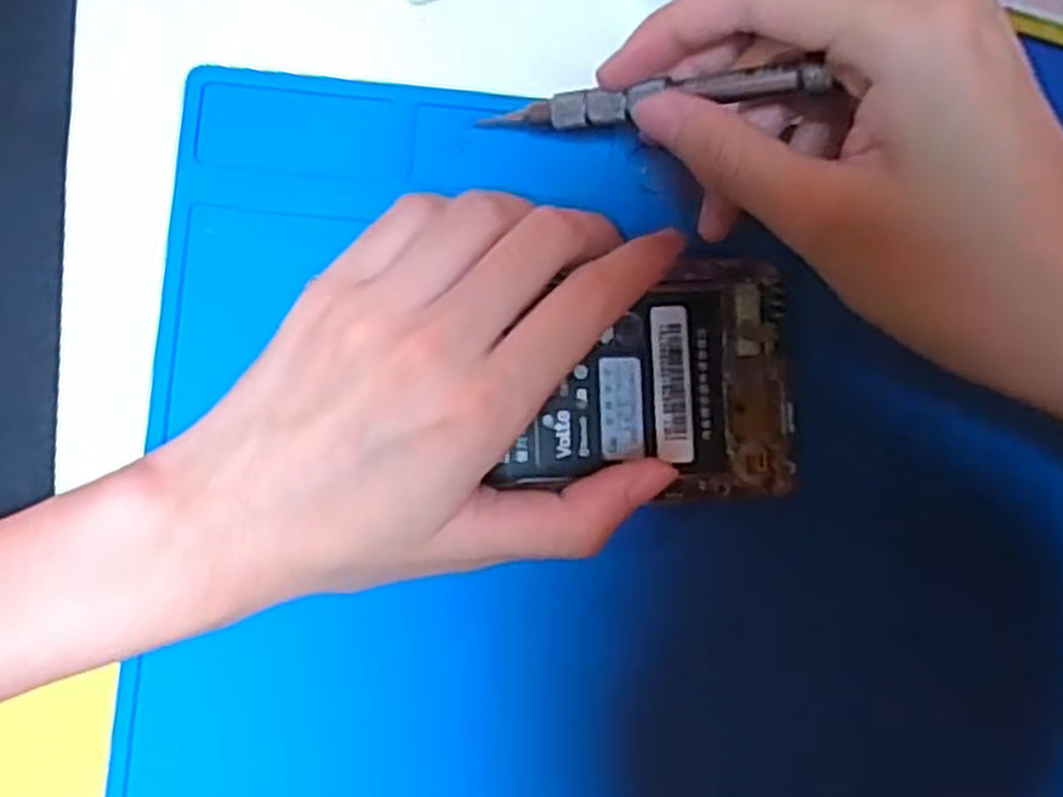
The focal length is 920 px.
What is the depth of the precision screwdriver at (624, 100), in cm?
24.2
